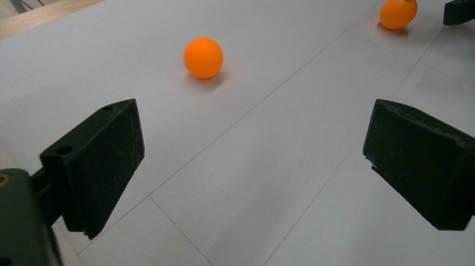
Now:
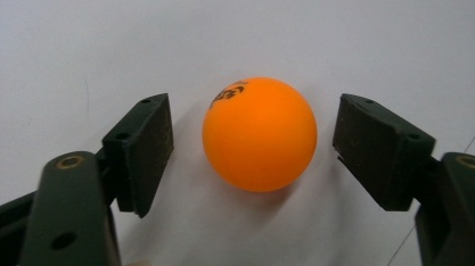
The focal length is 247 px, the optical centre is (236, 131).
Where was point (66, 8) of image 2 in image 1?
[134, 35]
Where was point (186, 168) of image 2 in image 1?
[178, 78]
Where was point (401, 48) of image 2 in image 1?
[273, 43]
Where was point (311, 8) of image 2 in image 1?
[235, 32]
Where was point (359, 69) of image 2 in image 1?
[253, 50]
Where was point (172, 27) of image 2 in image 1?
[176, 39]
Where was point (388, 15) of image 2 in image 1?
[269, 33]
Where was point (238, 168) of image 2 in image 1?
[194, 59]
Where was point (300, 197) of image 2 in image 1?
[223, 85]
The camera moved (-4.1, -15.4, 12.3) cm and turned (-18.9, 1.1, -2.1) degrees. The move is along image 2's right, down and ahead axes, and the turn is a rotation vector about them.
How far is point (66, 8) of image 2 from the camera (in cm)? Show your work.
Match in image 1: (134, 35)
Lens distortion: small
With the camera's turn undone = (134, 35) rotated by (18.9, -1.1, 2.1) degrees = (111, -84)
Shift in y = -84 − 8 = -92 px
Pixels from centre = -84 − 131 = -215 px
Depth = (focal length × move down − pixels from centre × move ahead) / shift = (247 × (-15.4) − (-215) × 12.3) / (-92) = (-3803.8 − (-2644.5)) / (-92) = -1159.3 / (-92) = 12.6 cm
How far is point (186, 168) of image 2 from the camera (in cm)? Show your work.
Match in image 1: (178, 78)
Lens distortion: small
With the camera's turn undone = (178, 78) rotated by (18.9, -1.1, 2.1) degrees = (168, -21)
Shift in y = -21 − 168 = -189 px
Pixels from centre = -21 − 131 = -152 px
Depth = (focal length × move down − pixels from centre × move ahead) / shift = (247 × (-15.4) − (-152) × 12.3) / (-189) = (-3803.8 − (-1869.6)) / (-189) = -1934.2 / (-189) = 10.2 cm
